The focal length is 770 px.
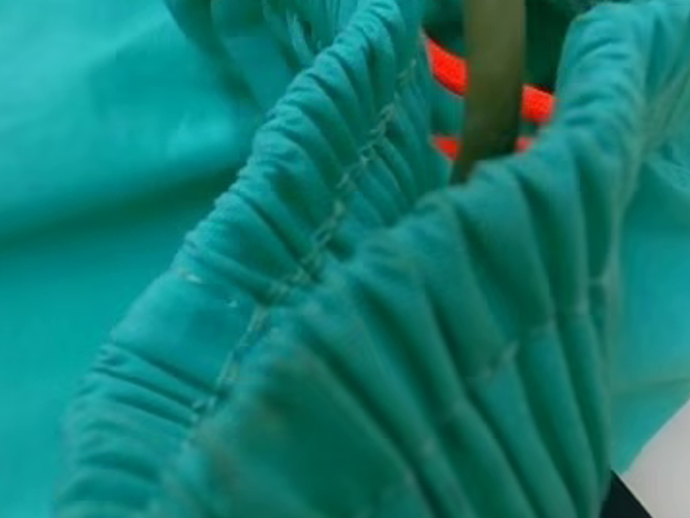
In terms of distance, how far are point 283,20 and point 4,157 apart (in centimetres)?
4.8

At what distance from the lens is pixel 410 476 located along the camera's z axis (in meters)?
0.04

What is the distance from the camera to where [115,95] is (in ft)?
0.38

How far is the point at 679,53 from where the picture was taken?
5.7 centimetres

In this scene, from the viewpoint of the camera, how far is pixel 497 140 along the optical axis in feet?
0.22

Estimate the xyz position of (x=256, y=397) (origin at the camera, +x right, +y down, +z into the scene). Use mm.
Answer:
(-5, 8, 43)

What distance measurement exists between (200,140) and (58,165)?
21 millimetres

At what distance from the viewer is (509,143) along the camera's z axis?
0.07m

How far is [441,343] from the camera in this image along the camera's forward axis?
4.6 cm

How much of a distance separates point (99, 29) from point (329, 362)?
96 millimetres

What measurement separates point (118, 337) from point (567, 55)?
0.123 feet

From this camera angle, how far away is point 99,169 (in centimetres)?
11.3

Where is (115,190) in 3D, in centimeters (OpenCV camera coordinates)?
(-3.4, -1.0, 11.3)

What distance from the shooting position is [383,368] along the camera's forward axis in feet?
0.15

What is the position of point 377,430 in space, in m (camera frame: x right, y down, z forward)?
(0.002, 0.010, 0.045)

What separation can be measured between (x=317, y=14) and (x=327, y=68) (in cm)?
3.3

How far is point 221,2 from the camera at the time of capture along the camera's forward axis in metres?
0.11
